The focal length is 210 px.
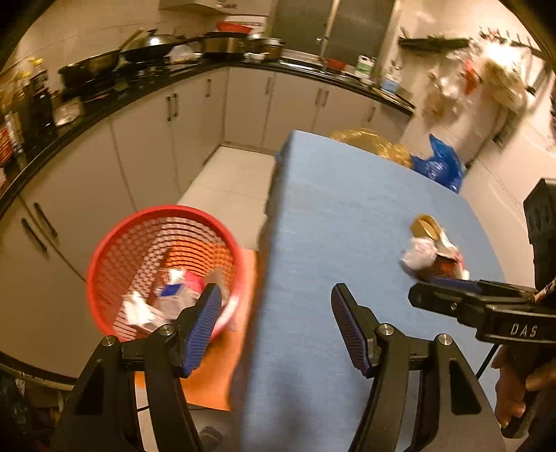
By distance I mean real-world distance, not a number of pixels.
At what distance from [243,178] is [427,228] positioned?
52.76 inches

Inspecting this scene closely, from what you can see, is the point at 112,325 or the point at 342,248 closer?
the point at 112,325

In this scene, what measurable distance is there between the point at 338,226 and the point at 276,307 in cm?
16.8

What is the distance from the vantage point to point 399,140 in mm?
1418

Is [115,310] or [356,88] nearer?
[115,310]

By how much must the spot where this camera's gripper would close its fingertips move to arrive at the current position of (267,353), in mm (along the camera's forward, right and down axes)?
(57, -9, 87)

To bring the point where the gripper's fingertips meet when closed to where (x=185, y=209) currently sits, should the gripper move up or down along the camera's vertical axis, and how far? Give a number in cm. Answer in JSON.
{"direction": "up", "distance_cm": 6.5}

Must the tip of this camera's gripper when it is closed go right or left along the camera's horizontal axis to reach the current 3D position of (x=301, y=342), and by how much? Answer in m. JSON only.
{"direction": "right", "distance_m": 0.026}

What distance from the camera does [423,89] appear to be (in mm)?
1012

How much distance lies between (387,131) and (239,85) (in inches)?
47.41

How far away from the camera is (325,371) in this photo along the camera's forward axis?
0.184 meters

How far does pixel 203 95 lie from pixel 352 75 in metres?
1.383

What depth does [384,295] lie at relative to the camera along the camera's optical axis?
259mm

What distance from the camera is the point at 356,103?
129.2 cm

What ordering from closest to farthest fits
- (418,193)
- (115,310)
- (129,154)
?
1. (115,310)
2. (418,193)
3. (129,154)

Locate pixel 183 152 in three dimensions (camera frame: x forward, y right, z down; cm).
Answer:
(110.1, -54.6, -45.8)

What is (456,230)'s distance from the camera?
414mm

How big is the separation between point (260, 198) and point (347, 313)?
134.4 centimetres

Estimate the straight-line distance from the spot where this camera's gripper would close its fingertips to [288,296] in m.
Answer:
0.111

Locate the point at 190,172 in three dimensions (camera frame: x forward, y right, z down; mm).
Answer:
(1301, -574, -391)

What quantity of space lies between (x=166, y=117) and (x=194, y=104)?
11.56 inches

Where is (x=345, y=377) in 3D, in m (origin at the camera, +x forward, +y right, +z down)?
(0.181, 0.073, 0.157)

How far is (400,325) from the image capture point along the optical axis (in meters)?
0.230

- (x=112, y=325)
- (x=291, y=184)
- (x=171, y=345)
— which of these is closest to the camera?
(x=171, y=345)

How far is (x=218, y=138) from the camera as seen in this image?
5.268 ft

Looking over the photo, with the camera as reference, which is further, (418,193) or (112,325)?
(418,193)

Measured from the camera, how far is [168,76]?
2.240 ft
